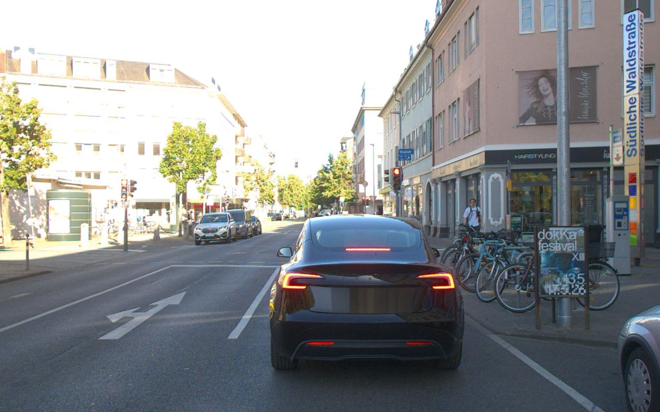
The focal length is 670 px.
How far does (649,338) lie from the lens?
4739 millimetres

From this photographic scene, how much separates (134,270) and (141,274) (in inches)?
57.4

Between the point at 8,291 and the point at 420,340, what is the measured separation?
38.6 feet

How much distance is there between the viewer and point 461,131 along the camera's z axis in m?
32.1

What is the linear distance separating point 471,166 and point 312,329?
25.2 meters

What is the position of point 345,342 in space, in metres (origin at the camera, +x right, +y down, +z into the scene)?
(0.13, 1.11, 5.65)

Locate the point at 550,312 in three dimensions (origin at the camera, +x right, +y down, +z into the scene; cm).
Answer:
(323, 149, 971)

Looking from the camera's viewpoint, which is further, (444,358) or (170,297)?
(170,297)

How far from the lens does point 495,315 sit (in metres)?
9.57

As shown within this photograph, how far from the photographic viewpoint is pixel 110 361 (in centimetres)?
687

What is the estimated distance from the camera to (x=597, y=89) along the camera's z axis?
84.9 ft

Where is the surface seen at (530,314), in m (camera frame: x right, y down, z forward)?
(2.93, 1.51, 9.69)

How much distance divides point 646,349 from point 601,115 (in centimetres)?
2298

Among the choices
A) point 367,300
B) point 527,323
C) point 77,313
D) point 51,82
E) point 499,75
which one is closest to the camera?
point 367,300

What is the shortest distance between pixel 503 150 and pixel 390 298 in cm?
2245

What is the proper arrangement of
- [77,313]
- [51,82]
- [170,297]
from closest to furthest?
[77,313]
[170,297]
[51,82]

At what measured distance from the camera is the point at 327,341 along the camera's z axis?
567cm

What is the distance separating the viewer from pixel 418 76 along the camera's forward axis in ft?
149

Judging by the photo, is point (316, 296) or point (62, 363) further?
point (62, 363)

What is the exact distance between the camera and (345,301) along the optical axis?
220 inches

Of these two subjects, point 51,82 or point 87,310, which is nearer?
point 87,310

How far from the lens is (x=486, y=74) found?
2737 centimetres

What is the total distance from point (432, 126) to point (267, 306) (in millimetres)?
30349
